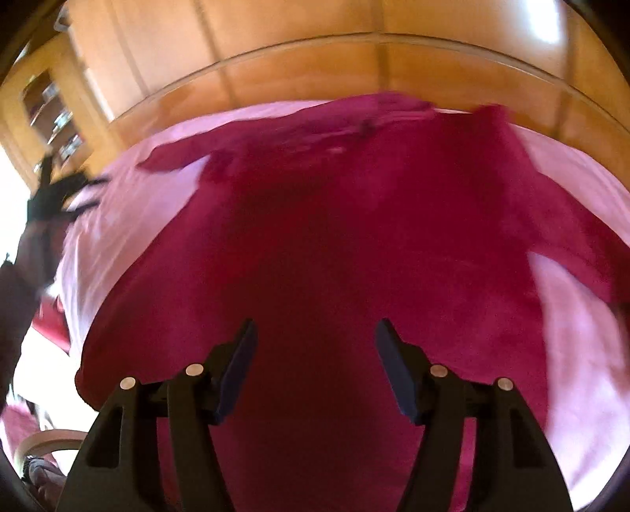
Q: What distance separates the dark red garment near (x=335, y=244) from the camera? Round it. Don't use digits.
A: Nineteen centimetres
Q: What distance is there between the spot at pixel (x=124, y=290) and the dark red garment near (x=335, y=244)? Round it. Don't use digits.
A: Twenty-three centimetres
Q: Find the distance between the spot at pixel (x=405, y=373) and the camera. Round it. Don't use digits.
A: Seven centimetres
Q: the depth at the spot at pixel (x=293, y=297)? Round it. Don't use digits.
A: Seventeen centimetres
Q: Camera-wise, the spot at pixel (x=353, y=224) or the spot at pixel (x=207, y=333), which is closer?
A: The spot at pixel (x=207, y=333)
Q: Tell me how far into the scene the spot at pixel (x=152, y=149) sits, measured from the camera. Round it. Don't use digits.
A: Forty-six centimetres
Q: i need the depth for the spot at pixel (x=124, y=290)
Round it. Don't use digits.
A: Twenty-one centimetres
